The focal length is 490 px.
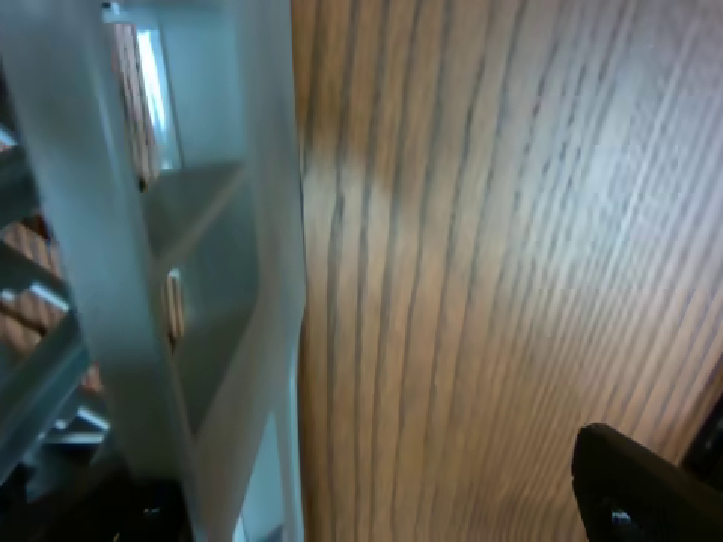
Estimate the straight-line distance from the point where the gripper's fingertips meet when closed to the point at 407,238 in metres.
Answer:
0.088

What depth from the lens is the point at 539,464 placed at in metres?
0.224

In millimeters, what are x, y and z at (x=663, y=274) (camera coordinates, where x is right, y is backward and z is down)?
(114, -177, 1)

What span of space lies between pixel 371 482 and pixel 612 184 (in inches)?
6.49

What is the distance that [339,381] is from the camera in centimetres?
19.8

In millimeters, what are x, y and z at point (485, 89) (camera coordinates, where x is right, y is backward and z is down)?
(38, -146, -55)

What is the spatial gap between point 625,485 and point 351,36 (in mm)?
127

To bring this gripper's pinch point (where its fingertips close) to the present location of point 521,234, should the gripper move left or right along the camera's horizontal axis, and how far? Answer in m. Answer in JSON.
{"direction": "right", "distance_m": 0.052}

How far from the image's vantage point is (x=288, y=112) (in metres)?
0.141

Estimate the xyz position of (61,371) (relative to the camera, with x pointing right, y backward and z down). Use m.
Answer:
(-0.091, -0.152, 0.030)

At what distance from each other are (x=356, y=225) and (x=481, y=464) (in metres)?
0.133

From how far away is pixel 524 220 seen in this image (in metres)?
0.166

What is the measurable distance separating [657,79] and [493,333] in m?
0.102

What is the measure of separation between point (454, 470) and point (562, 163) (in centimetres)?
14.7

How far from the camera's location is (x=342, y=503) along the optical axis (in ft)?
0.767

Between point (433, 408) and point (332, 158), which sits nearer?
point (332, 158)

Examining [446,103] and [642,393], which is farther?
[642,393]

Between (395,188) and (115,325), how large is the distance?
11.2 cm

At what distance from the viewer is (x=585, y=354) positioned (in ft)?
0.638

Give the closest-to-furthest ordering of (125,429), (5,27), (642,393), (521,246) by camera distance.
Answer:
1. (5,27)
2. (125,429)
3. (521,246)
4. (642,393)

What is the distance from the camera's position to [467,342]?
19.0 cm

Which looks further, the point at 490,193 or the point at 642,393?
the point at 642,393

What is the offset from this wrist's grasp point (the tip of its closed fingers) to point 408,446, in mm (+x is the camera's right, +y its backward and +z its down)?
(17, -122, 44)

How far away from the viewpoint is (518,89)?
0.478 ft

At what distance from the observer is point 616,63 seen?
5.61 inches

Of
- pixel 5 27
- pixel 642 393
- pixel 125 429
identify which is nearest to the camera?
pixel 5 27

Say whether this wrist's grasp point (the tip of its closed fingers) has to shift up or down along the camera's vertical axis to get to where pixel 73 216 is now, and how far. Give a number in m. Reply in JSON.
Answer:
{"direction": "up", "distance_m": 0.041}
